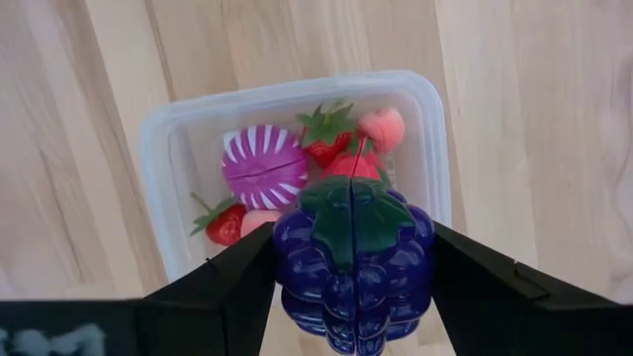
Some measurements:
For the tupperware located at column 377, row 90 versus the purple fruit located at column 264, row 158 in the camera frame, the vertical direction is up.
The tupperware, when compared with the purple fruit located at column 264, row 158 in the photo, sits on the right.
